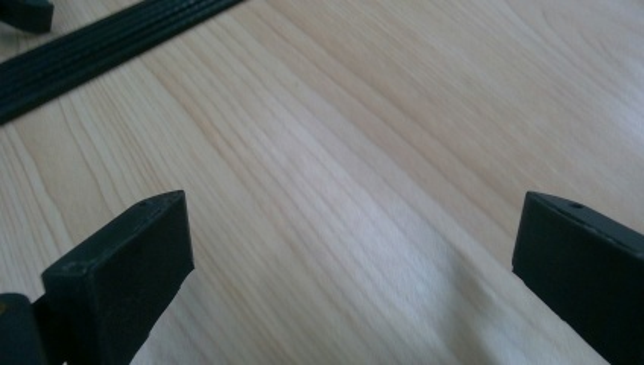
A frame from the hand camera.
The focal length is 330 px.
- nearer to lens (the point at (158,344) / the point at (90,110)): point at (158,344)
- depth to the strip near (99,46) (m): 0.171
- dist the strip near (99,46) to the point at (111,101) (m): 0.037
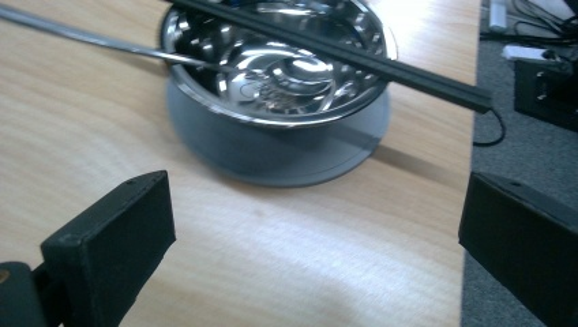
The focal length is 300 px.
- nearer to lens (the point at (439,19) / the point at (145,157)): point at (145,157)
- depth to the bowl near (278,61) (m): 0.205
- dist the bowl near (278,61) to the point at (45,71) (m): 0.164
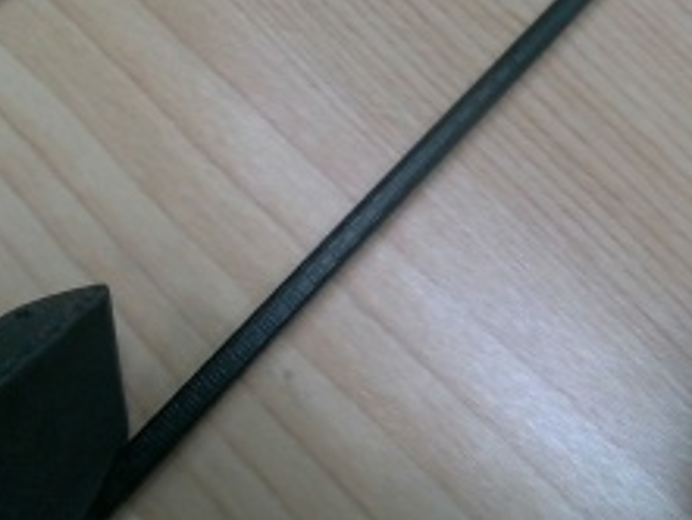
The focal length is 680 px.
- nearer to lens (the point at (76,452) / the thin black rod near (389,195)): point at (76,452)
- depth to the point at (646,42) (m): 0.114
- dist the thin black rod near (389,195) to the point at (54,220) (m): 0.052
